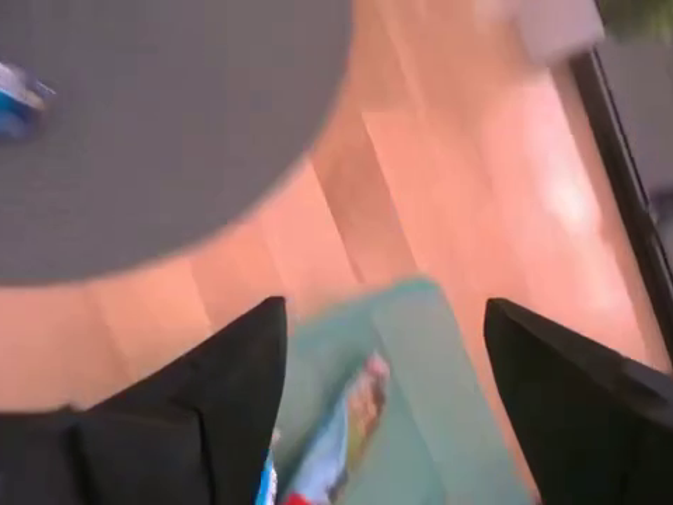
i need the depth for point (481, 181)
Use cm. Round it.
36 cm.
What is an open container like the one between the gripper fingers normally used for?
It is normally used for holding or storing things.
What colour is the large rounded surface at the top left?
It is dark grey.
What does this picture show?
A blurry view past two dark gripper fingers shows a green container holding colourful wrapped items, next to a rounded grey surface with a small blue object on it, above a wooden floor.
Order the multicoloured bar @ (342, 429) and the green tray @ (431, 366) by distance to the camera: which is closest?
The multicoloured bar.
